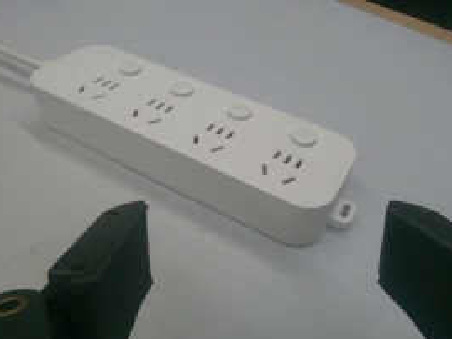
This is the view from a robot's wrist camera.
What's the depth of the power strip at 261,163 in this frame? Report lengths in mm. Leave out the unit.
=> 189
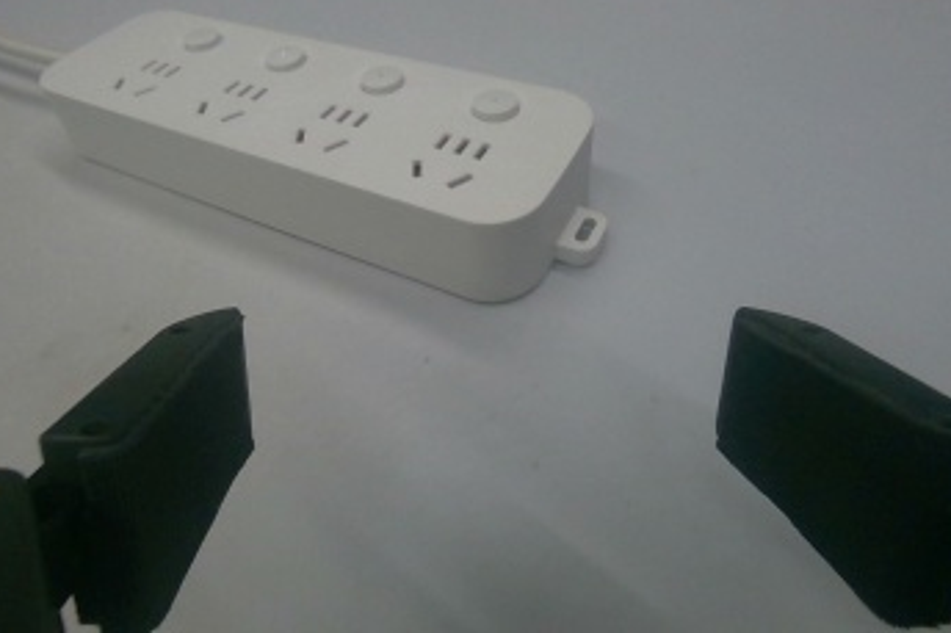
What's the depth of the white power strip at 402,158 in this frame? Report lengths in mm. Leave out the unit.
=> 172
